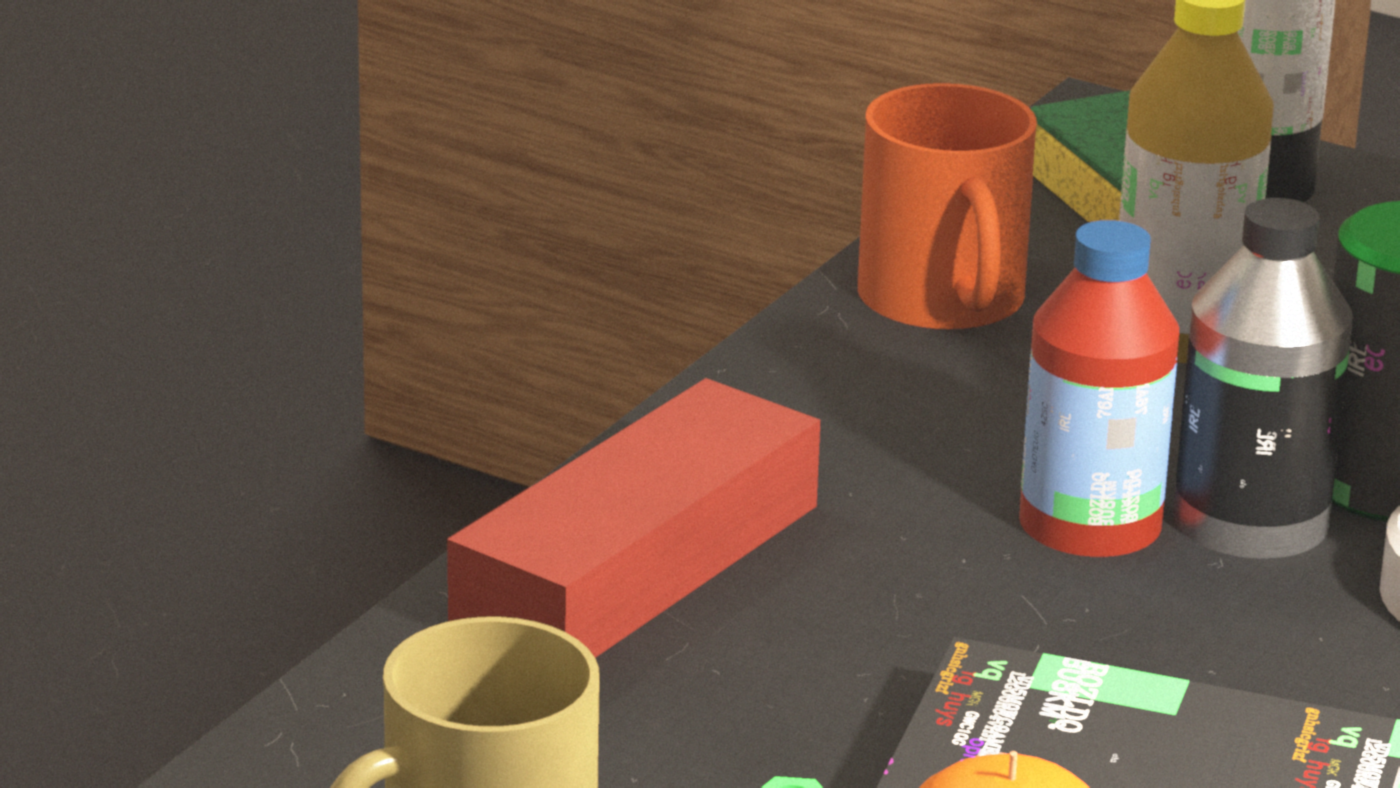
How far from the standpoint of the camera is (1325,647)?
5.335ft

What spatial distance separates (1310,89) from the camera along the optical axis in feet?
6.43

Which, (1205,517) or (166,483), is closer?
(1205,517)

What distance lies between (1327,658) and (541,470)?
1.72m

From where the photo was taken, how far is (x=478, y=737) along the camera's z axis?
53.21 inches

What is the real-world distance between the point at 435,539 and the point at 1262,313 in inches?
65.54

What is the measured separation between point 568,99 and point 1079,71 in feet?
1.46

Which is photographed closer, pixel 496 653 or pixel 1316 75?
pixel 496 653

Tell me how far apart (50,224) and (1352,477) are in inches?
86.77

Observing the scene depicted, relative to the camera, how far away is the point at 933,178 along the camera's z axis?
182.9 centimetres

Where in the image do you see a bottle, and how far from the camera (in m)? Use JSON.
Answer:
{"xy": [1196, 152], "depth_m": 1.790}

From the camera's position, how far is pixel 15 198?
12.381 ft

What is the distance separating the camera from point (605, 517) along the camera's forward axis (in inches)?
63.78

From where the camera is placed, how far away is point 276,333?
3548 mm

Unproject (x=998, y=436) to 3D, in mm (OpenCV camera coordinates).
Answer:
(130, 18, 1774)

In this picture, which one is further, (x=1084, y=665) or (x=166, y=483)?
(x=166, y=483)

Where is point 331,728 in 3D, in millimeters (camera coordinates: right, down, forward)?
(-140, 127, 1556)

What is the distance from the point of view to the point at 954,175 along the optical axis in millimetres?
1827

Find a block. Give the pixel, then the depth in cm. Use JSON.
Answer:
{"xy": [640, 517], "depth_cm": 162.1}
